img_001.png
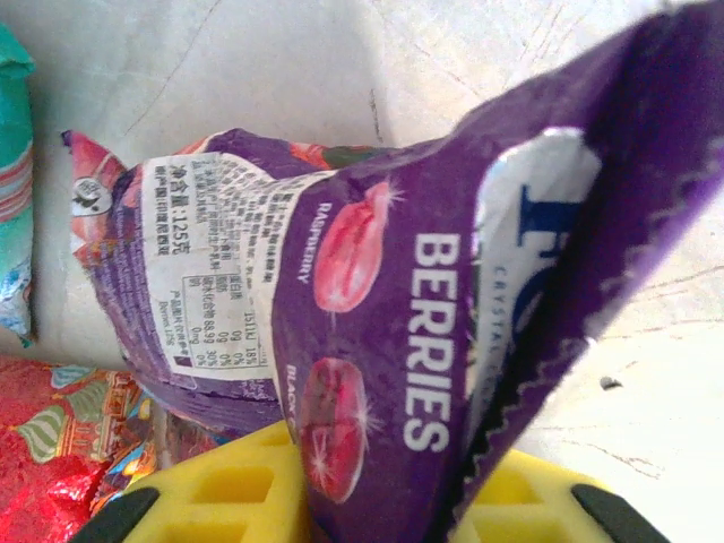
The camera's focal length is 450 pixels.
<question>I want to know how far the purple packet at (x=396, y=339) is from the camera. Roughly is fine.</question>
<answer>5 centimeters.</answer>
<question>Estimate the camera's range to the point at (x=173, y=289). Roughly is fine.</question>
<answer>9 centimeters.</answer>
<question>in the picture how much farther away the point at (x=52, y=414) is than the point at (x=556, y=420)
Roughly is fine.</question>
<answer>6 centimeters.</answer>
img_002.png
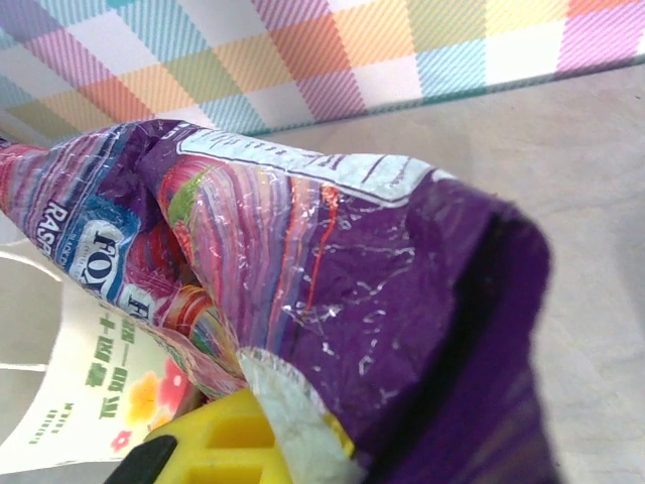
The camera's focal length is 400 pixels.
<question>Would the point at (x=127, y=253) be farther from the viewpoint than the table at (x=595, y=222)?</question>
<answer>No.</answer>
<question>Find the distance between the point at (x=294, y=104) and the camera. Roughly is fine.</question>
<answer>63 centimeters.</answer>
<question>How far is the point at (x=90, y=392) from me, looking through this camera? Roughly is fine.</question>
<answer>33 centimeters.</answer>
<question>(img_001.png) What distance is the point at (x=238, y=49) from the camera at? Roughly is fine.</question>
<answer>12 centimeters.</answer>
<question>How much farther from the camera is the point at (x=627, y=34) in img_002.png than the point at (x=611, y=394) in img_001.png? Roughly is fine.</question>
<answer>37 centimeters.</answer>
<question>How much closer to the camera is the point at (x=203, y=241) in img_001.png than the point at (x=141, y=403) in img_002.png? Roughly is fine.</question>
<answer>30 centimeters.</answer>
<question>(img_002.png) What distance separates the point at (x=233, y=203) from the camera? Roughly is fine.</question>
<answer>7 centimeters.</answer>
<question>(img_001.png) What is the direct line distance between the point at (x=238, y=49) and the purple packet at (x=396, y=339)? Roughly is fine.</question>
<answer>10 centimeters.</answer>
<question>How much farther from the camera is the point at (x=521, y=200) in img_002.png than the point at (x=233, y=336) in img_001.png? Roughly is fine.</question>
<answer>39 centimeters.</answer>
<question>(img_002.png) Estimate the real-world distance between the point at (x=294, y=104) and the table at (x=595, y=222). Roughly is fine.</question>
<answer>44 centimeters.</answer>
